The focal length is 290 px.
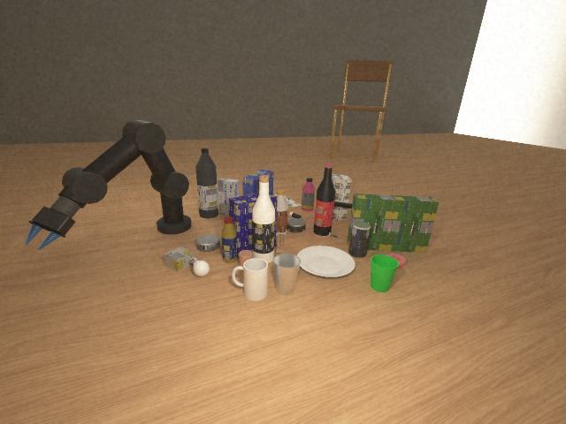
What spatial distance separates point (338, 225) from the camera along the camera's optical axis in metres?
1.319

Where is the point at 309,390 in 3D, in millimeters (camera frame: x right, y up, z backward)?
(52, -358, -581)

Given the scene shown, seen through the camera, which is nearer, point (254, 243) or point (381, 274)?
point (381, 274)

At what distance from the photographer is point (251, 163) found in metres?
2.373

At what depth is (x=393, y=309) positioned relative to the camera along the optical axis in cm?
81.3

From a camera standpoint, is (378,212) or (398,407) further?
(378,212)

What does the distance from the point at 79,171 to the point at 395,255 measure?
3.695 feet

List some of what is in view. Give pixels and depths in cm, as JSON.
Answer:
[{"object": "can", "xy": [208, 243], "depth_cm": 105.0}, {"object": "bottle", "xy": [325, 203], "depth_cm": 116.4}, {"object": "box", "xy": [226, 192], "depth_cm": 133.5}]

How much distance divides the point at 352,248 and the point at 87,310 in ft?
2.720

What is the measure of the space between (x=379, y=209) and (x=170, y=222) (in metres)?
0.822

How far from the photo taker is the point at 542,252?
1159mm

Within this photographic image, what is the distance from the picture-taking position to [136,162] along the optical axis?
228.0 cm

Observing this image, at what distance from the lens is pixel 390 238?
110.0 centimetres

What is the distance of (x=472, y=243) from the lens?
3.961 feet

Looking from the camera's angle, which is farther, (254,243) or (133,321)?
(254,243)

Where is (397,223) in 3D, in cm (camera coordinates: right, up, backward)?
(42.3, -4.1, -107.4)

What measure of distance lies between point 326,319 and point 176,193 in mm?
737

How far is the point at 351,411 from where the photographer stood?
1.794 feet
